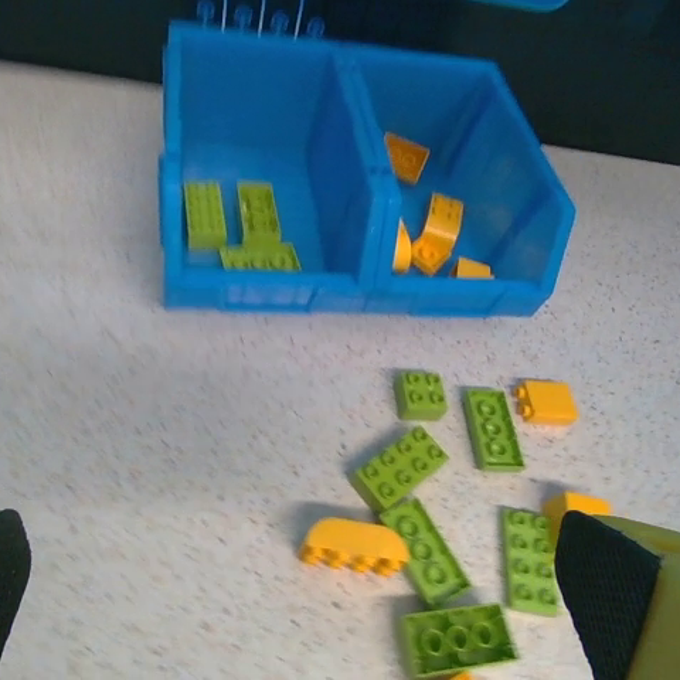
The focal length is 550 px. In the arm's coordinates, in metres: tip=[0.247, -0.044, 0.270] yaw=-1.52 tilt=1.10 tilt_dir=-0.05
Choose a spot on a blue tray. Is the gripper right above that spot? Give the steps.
Blue tray: pixel (257, 291)
Spot straight below the gripper: (203, 667)
Offset right in the image: about 0.014 m
Offset up in the image: about 0.234 m
Image right, in the arm's axes = (cos(yaw), sin(yaw)) = (cos(-1.52), sin(-1.52)) = (0.051, -0.999)
Image up, in the arm's axes = (-sin(yaw), cos(yaw)) = (0.999, 0.051)
Move = offset right * image right + offset up * image up = 0.014 * (0.051, -0.999) + 0.234 * (0.999, 0.051) = (0.234, -0.002) m
New position = tip + move = (0.247, -0.044) + (0.234, -0.002) = (0.481, -0.046) m
Distance to move = sqrt(0.234^2 + (-0.002)^2) = 0.234 m
Lined up (within 0.02 m)? 0.234 >= 0.02, so no
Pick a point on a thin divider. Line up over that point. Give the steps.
Thin divider: pixel (343, 170)
Spot straight below the gripper: (203, 667)
Offset right in the image: about 0.074 m
Offset up in the image: about 0.341 m
Image right, in the arm's axes = (cos(yaw), sin(yaw)) = (cos(-1.52), sin(-1.52)) = (0.051, -0.999)
Image up, in the arm's axes = (-sin(yaw), cos(yaw)) = (0.999, 0.051)
Move = offset right * image right + offset up * image up = 0.074 * (0.051, -0.999) + 0.341 * (0.999, 0.051) = (0.344, -0.057) m
New position = tip + move = (0.247, -0.044) + (0.344, -0.057) = (0.591, -0.101) m
Distance to move = sqrt(0.344^2 + (-0.057)^2) = 0.349 m
Already lined up (within 0.02 m)? 0.349 >= 0.02, so no
